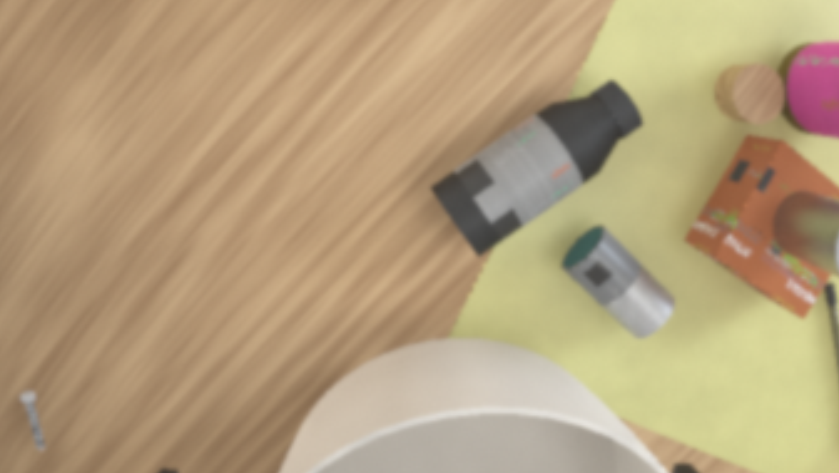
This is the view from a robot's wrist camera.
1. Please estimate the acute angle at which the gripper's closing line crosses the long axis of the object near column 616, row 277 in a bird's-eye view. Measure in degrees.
43°.
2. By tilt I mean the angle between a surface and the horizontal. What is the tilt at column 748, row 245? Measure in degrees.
0°.
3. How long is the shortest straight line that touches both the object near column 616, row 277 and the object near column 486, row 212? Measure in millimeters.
28 millimetres.
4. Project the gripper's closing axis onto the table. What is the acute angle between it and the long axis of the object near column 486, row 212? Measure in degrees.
35°.
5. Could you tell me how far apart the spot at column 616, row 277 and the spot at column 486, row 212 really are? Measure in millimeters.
83 millimetres.
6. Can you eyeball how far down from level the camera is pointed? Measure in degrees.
78°.
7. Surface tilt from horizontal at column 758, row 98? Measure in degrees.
0°.
